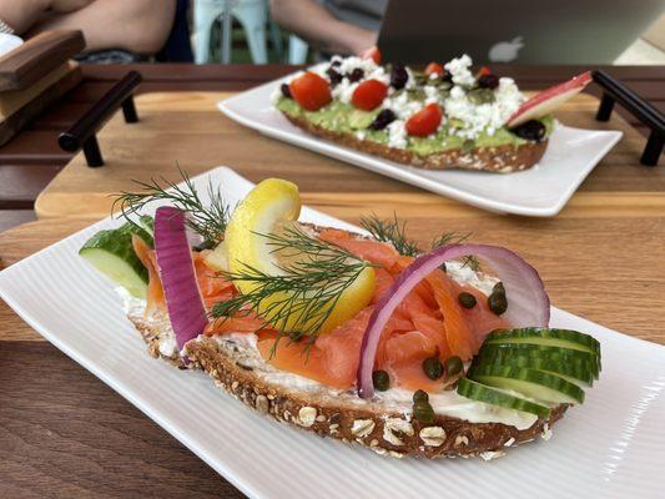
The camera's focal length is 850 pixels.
How big is the multigrain bread slice at (327, 401) along its longest side? (Unit: millimeters) Format: JSON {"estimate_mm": 144}
how far away is the multigrain bread slice at (327, 401) from the camera in this shot
(Unit: millimeters) Format: JSON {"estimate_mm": 287}
Find the true width of the dill sprig at (295, 285). (Unit: millimeters) Format: JSON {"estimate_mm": 39}
need width of the lemon wedge at (268, 261)
(Unit: millimeters) Format: JSON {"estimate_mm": 33}
